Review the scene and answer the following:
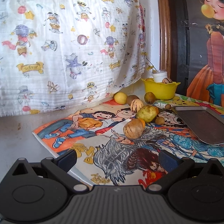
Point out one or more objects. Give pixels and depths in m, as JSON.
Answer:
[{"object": "yellow bowl", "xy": [160, 89], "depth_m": 0.586}, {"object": "white printed blanket", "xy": [56, 52], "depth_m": 0.286}, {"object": "cartoon-printed mat", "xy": [99, 150], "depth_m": 0.235}, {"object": "striped tan melon", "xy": [133, 128], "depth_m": 0.273}, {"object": "green pear", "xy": [146, 113], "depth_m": 0.356}, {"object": "empty grey metal tray", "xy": [208, 124], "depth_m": 0.350}]

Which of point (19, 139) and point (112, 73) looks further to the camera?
point (112, 73)

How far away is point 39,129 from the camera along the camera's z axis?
0.306 meters

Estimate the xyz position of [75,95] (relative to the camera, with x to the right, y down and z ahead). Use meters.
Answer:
(-0.105, -0.050, 0.362)

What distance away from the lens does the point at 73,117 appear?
399 mm

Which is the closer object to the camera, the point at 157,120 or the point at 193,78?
the point at 157,120

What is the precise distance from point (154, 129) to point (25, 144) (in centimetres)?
36.9

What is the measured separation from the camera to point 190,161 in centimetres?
7.9

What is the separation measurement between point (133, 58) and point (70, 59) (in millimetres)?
352

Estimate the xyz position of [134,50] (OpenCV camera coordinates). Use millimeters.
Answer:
(106, -307, 571)

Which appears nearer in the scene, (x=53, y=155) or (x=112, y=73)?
(x=53, y=155)

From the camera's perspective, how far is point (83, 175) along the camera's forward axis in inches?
6.45

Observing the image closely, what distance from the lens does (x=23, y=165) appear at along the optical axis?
0.240ft

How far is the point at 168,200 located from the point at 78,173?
0.152 m

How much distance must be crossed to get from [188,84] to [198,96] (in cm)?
12.3

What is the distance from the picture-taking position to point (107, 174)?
0.563ft

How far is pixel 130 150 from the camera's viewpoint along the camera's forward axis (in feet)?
0.784

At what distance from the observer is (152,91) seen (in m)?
0.618
